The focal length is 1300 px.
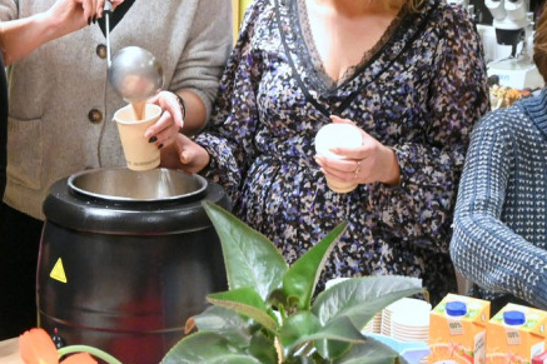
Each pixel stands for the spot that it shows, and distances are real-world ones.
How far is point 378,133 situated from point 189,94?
1.10ft

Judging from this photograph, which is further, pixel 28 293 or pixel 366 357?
pixel 28 293

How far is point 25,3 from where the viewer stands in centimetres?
220

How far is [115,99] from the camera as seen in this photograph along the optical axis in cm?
222

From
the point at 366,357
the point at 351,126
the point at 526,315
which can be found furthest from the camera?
the point at 351,126

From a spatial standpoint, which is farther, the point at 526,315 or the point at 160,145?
the point at 160,145

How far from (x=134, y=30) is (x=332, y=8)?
0.34 meters

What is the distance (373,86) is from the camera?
209 cm

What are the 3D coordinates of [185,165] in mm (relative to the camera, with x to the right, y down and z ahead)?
(-142, -26, 2110)

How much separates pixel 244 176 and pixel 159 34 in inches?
11.4

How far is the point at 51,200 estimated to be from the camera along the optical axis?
180cm

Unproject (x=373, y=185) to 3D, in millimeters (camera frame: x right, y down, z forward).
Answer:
(156, 6, 2075)

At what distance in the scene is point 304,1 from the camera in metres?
2.18

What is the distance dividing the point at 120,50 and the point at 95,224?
495mm

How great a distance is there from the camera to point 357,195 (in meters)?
2.08

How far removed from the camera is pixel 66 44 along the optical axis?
220 centimetres

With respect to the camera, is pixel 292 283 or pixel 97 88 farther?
pixel 97 88

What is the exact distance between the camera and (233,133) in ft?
7.14

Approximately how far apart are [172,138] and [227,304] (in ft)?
2.88

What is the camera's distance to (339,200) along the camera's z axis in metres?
2.09

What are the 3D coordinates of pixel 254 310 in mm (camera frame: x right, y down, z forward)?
(-17, 117, 1188)

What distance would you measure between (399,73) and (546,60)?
0.22 m

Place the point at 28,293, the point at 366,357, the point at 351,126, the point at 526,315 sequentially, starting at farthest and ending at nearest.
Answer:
the point at 28,293
the point at 351,126
the point at 526,315
the point at 366,357
